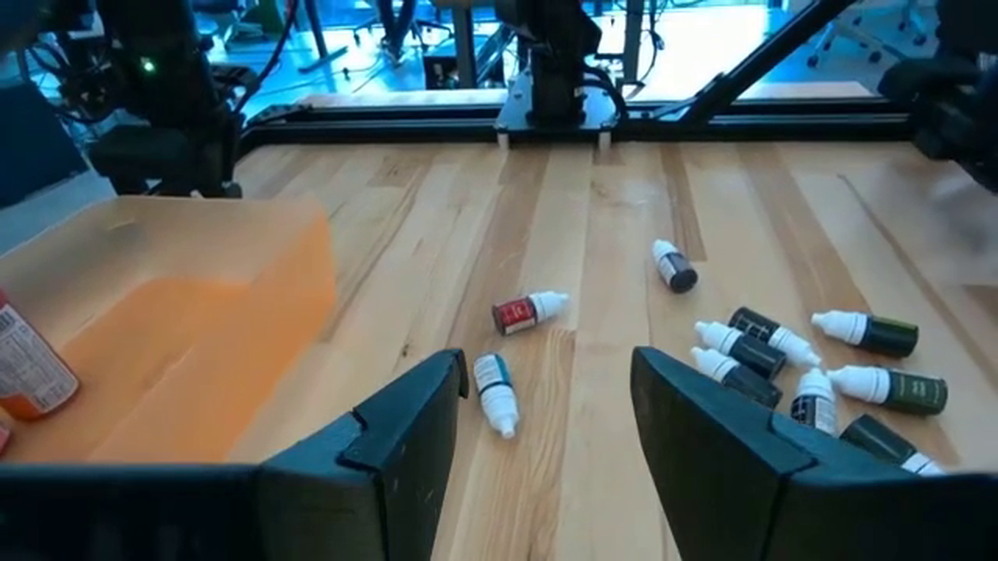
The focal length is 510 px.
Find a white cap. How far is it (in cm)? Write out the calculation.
Pixel: (705, 357)
Opposite edges: (691, 353), (729, 371)
Size in pixels = √((729 - 691)² + (371 - 353)²) = 42 px
Actual size ≈ 2.2 cm
Distance from the camera = focal length · actual size / size in pixels = 510 · 2.2 / 42 = 26.7 cm
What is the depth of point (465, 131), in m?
0.56
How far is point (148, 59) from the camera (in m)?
0.37
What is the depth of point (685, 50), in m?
2.93
